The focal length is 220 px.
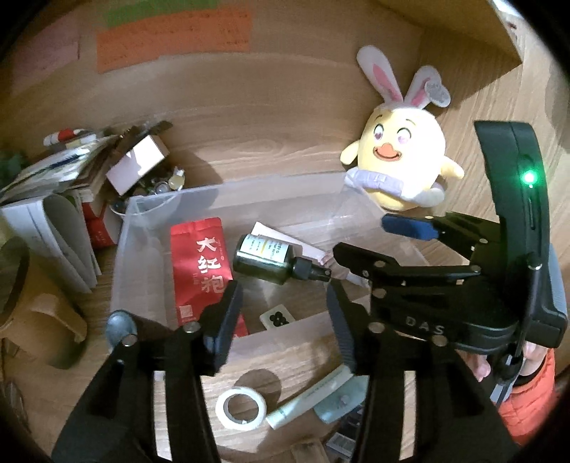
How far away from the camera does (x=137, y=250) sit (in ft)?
0.562

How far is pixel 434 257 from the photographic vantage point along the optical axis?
28.1cm

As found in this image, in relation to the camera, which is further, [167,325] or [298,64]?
[298,64]

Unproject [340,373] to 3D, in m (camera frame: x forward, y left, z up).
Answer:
(0.152, -0.047, -0.121)

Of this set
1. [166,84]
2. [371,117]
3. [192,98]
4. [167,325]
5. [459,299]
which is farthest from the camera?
[371,117]

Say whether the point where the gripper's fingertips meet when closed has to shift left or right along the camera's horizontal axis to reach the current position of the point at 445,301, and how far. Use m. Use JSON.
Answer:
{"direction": "right", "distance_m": 0.079}

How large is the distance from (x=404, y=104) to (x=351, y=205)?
0.200 m

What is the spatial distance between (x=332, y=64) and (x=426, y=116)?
0.544 feet

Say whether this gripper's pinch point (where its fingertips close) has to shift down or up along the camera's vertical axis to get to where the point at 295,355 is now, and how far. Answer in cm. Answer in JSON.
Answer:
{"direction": "down", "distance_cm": 7.9}

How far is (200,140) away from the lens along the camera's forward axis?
281 millimetres

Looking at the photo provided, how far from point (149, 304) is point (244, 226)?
0.144m

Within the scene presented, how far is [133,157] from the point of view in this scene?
191 millimetres

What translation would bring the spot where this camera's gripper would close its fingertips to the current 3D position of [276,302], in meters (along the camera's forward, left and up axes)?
(0.081, 0.008, -0.039)

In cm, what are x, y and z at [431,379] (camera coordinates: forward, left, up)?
(4.5, -4.6, -4.7)

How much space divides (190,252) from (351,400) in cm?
19.8

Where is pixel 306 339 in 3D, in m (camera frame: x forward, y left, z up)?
(0.184, -0.020, -0.101)

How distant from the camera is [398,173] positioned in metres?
0.276

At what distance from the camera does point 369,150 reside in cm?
31.3

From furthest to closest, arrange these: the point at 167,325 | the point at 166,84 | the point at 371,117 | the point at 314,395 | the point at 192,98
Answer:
1. the point at 371,117
2. the point at 192,98
3. the point at 166,84
4. the point at 167,325
5. the point at 314,395

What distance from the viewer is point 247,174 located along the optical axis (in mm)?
351

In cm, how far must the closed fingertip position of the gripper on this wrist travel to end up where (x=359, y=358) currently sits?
7.3

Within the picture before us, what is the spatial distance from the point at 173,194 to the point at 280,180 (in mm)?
116

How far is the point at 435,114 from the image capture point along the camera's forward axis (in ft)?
0.936

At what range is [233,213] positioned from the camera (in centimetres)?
24.3

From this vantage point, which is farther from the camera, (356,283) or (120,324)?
(356,283)

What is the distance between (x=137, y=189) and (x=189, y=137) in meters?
0.108

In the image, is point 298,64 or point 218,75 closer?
point 218,75
